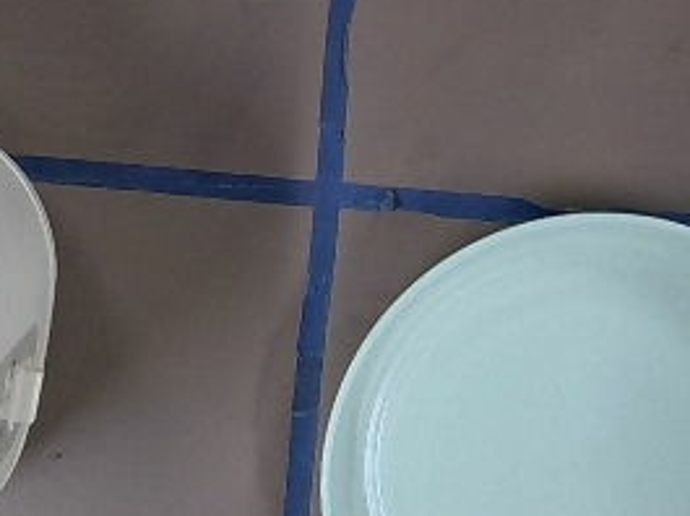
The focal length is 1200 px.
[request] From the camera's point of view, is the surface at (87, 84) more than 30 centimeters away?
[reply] Yes.
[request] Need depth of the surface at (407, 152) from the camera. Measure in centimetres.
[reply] 45.7 centimeters.
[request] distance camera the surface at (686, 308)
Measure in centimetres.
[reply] 45.7 centimeters.
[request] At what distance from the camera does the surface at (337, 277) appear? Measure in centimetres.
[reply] 46.4 centimeters.
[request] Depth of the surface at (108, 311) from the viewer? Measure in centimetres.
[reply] 46.3 centimeters.
